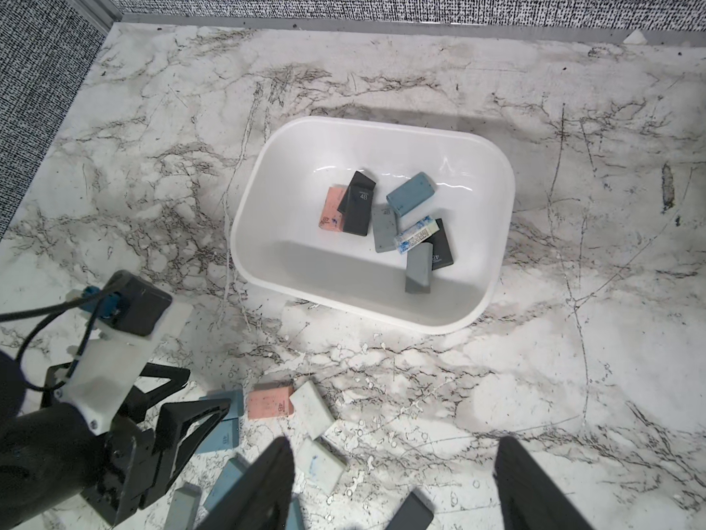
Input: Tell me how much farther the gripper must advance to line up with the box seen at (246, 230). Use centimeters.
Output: 24.0cm
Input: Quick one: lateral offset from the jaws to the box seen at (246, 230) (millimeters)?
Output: left 150mm
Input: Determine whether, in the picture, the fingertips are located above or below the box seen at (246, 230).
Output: below
